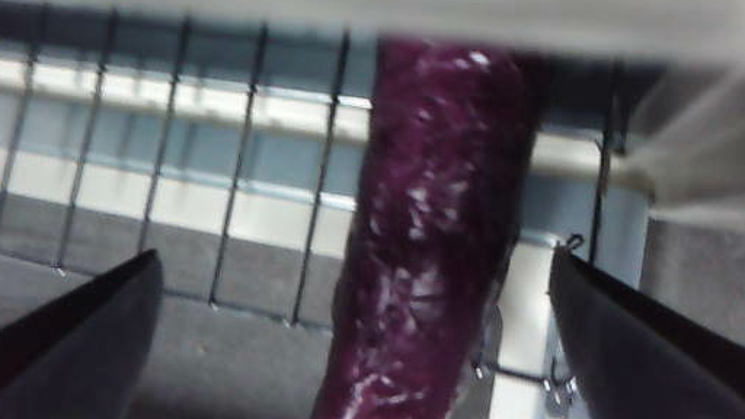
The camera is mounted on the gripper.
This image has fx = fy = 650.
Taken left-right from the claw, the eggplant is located 1.3 cm to the right.
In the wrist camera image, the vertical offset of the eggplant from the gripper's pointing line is 0.6 cm up.
